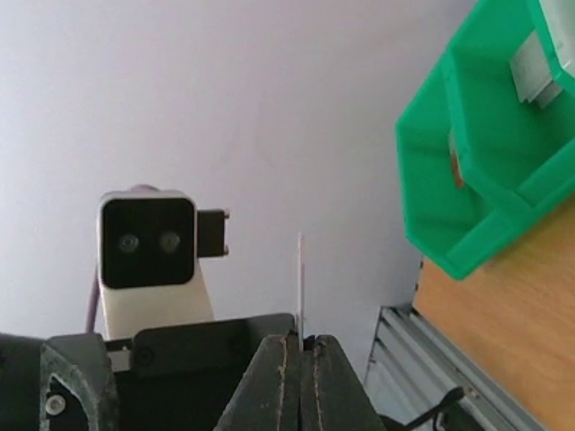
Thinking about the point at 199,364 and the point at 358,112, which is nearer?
the point at 199,364

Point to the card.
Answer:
(301,288)

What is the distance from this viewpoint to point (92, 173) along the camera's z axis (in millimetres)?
658

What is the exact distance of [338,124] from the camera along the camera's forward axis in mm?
699

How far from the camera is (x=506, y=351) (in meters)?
0.500

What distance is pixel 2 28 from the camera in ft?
1.950

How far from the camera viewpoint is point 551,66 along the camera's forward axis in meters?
0.360

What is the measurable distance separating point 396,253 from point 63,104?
0.452m

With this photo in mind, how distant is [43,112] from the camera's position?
2.061 ft

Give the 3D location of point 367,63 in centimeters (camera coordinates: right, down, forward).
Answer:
(9.9, -18.8, 68.7)

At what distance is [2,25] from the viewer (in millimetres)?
594

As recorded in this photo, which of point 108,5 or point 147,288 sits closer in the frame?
point 147,288

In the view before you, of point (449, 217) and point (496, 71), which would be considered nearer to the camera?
point (496, 71)

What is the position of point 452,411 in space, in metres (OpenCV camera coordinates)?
(0.158, 0.187, 0.554)

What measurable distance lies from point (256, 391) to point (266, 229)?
0.645 metres

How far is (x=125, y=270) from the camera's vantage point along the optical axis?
248 millimetres

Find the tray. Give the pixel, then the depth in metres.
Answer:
(473,184), 0.455 metres

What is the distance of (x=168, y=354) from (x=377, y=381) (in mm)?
580

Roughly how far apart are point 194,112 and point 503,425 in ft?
1.490
